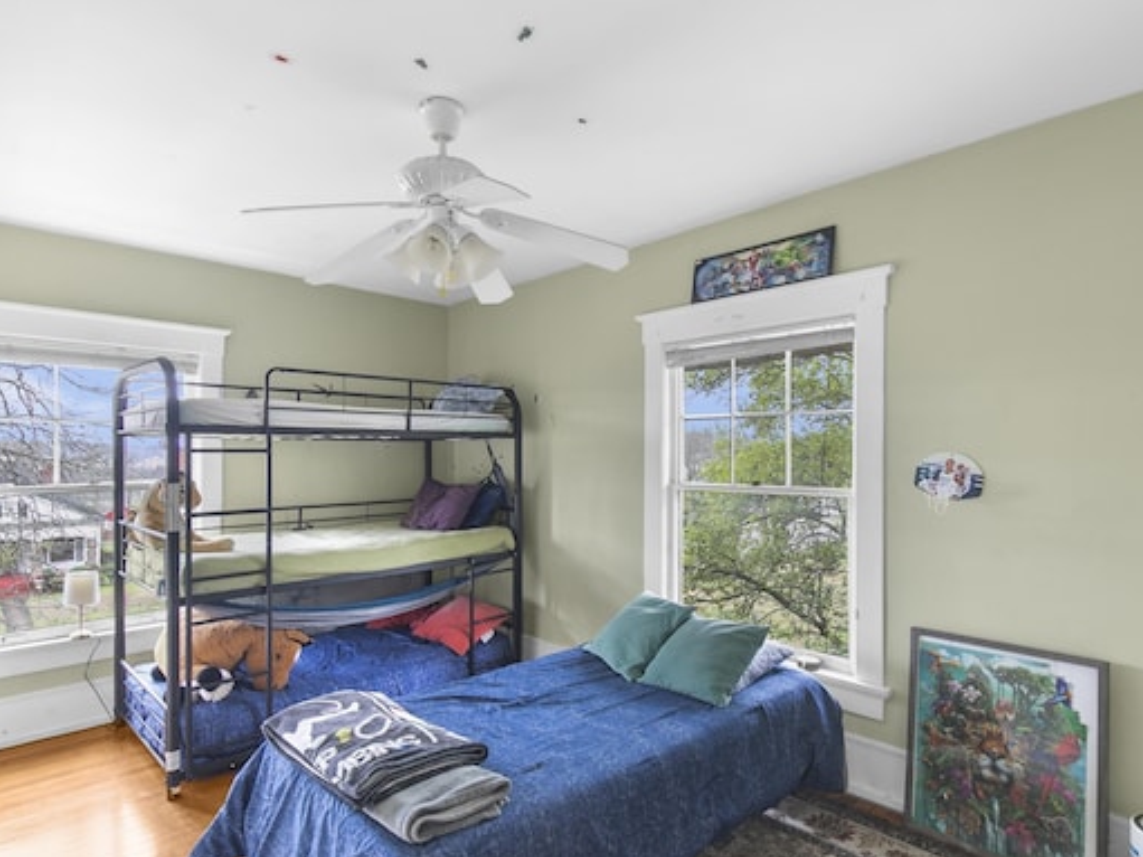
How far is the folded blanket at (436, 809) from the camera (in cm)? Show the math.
Endpoints: (381, 826), (510, 780)
Actual size ≈ 34.3 cm
Size in the image = √((510 − 381)² + (826 − 780)²) = 137 px
Focal length ≈ 680 px
Distance = focal length × actual size ÷ size in the image = 680 × 34.3 ÷ 137 = 170.2 cm
